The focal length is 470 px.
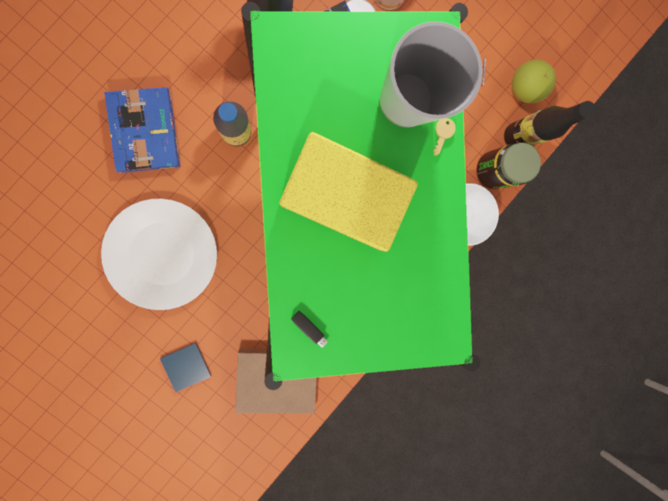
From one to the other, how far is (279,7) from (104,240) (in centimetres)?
53.0

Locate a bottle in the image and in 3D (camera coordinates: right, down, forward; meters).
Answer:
(548, 123), at (0.390, -0.230, 0.854)

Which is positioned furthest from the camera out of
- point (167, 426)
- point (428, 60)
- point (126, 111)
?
point (167, 426)

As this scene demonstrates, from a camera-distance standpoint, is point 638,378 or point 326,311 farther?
point 638,378

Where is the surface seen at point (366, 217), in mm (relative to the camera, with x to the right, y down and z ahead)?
(30, -30, 429)

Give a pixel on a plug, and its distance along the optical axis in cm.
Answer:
(309, 328), 45.5 cm

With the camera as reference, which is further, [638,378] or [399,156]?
[638,378]

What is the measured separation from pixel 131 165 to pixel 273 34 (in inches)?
21.68

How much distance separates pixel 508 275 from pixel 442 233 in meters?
1.68

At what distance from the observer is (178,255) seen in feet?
3.06

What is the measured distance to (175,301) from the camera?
92.2cm

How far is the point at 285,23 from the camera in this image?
1.456 feet

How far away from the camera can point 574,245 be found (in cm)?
205.0

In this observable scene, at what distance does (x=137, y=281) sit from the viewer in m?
0.92

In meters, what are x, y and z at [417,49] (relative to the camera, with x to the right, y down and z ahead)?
(0.072, -0.175, 0.408)

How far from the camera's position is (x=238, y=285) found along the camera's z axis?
95.3 centimetres

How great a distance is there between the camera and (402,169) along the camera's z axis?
465mm

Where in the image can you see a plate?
(159, 254)

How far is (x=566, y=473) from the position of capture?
2.10 meters

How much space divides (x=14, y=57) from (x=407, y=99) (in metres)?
0.82
